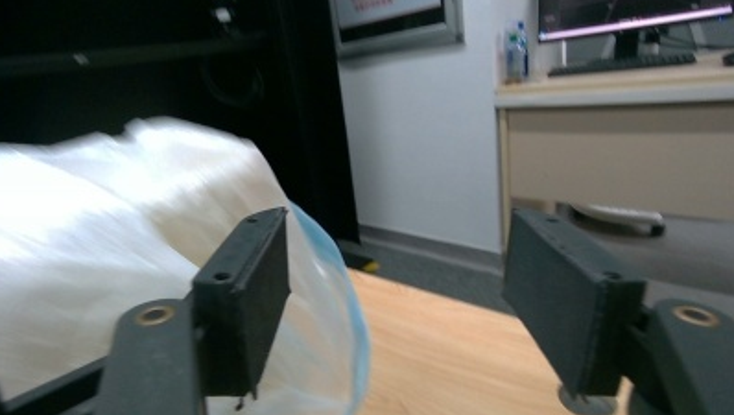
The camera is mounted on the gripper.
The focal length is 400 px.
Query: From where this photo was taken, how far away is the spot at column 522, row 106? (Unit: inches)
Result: 53.6 in
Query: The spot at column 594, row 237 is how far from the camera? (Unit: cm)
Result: 173.9 cm
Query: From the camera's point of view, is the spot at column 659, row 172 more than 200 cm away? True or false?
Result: false
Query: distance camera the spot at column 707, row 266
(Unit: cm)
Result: 143.6 cm
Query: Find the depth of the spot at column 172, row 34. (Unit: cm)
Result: 131.5 cm
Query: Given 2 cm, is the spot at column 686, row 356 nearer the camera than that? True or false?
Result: false
